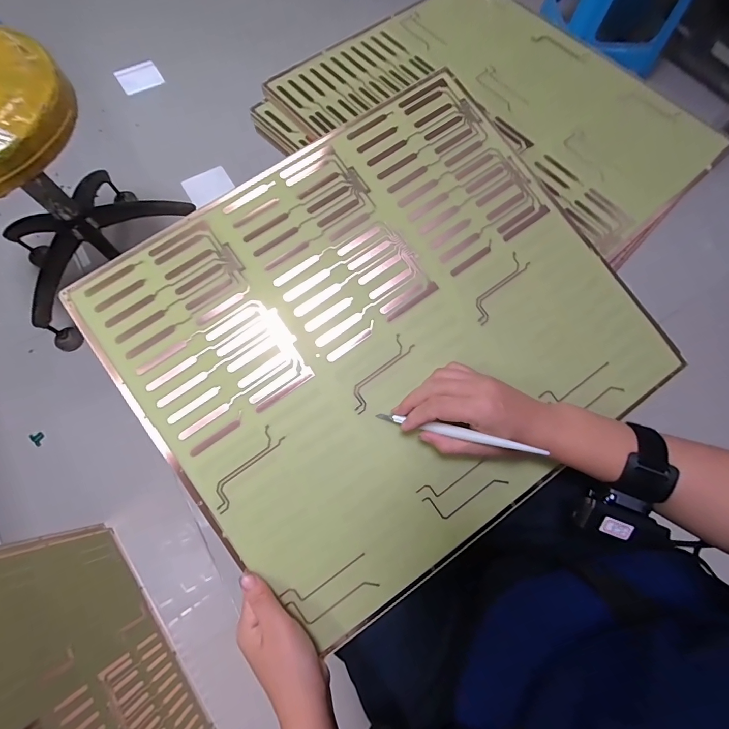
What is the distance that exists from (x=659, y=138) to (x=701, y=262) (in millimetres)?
833

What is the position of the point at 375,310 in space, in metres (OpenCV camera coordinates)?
(0.011, -0.056, 0.366)

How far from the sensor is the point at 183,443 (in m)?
0.34

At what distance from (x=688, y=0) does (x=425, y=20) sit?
864 millimetres

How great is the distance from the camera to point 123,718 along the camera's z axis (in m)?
0.53

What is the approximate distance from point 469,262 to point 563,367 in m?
0.15

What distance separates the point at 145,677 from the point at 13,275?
98.2 cm

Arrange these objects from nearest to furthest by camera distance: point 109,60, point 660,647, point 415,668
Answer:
1. point 660,647
2. point 415,668
3. point 109,60

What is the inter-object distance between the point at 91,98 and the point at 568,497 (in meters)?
1.70

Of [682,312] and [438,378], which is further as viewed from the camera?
[682,312]

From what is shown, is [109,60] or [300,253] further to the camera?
[109,60]

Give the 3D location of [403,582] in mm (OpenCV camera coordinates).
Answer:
(38, 208, 340)

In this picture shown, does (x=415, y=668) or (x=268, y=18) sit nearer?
(x=415, y=668)

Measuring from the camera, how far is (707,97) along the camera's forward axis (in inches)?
42.42

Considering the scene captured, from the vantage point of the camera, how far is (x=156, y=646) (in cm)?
64.7

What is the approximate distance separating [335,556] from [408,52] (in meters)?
0.66

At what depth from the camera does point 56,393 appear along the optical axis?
2.784 ft

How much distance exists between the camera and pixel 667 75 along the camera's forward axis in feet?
3.86

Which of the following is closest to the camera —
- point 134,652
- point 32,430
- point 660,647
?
point 660,647

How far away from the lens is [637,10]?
964 millimetres

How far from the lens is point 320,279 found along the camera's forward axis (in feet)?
1.21

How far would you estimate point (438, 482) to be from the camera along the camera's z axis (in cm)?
35.0

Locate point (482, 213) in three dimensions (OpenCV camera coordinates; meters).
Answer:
(0.128, -0.163, 0.386)
